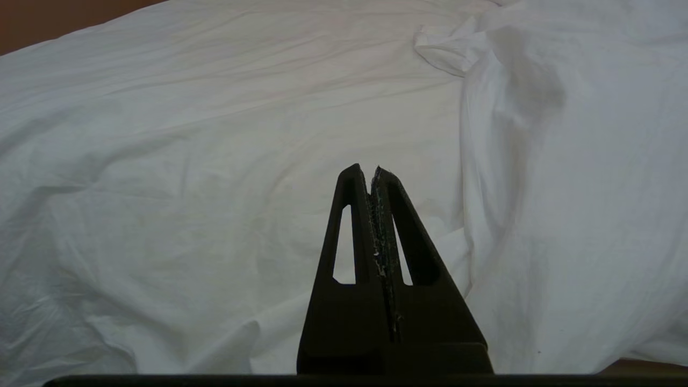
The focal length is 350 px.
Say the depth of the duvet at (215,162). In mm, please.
It's about 393 mm away.
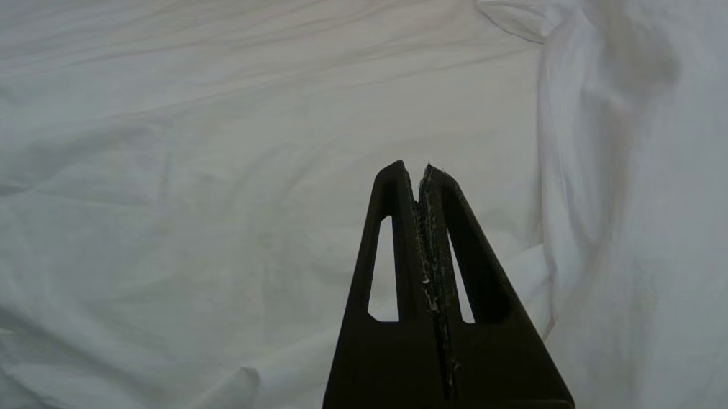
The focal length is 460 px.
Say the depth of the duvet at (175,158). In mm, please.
It's about 399 mm away.
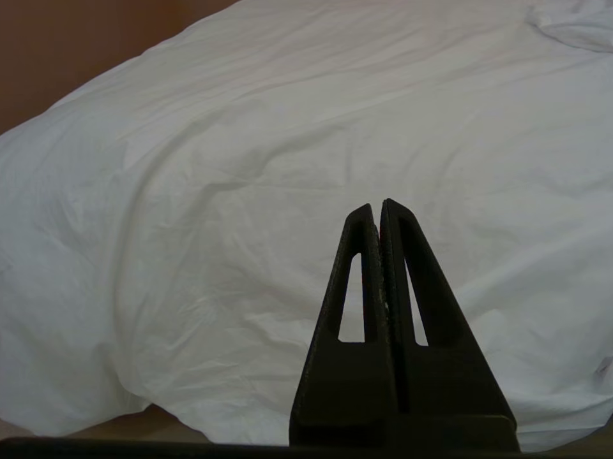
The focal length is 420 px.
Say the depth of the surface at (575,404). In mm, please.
It's about 366 mm away.
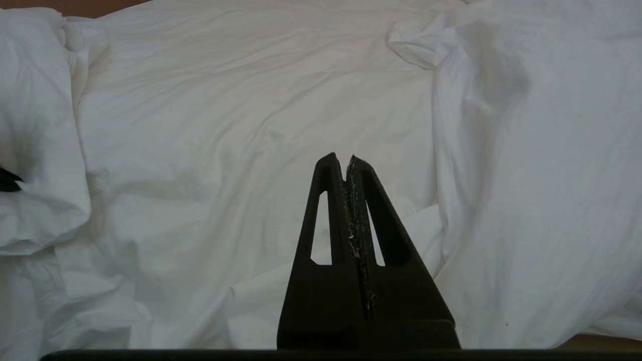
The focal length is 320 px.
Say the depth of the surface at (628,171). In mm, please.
It's about 294 mm away.
